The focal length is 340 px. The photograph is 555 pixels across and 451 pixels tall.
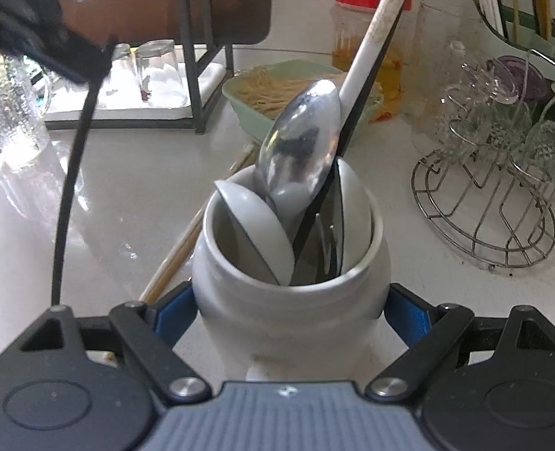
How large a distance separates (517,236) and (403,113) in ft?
0.721

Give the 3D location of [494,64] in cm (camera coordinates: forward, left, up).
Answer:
(23.7, -19.5, 14.2)

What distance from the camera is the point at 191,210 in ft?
0.992

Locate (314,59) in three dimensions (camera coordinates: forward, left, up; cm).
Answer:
(45.6, -5.4, 24.3)

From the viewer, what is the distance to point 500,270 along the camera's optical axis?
25.1 centimetres

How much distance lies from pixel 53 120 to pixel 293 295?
0.482 meters

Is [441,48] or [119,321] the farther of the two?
[441,48]

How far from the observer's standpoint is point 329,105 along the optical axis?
0.345ft

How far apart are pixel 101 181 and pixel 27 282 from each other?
0.450 feet

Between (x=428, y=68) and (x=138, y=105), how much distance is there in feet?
1.239

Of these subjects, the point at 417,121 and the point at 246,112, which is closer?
the point at 246,112

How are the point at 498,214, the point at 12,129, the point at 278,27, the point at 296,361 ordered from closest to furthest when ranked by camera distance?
1. the point at 296,361
2. the point at 498,214
3. the point at 12,129
4. the point at 278,27

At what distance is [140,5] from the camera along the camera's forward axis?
1.171 feet

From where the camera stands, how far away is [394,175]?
13.16 inches

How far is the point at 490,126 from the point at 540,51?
167 mm

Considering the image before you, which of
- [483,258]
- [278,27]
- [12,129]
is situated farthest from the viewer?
[278,27]

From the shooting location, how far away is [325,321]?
9.9cm

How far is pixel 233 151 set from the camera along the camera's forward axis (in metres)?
0.360

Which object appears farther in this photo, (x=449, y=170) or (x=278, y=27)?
(x=278, y=27)

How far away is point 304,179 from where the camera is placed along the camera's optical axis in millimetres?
107

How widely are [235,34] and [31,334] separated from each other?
39.9cm

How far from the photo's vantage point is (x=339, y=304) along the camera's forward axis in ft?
0.321

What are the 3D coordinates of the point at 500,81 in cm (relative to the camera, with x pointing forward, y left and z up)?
(23.1, -19.3, 12.2)
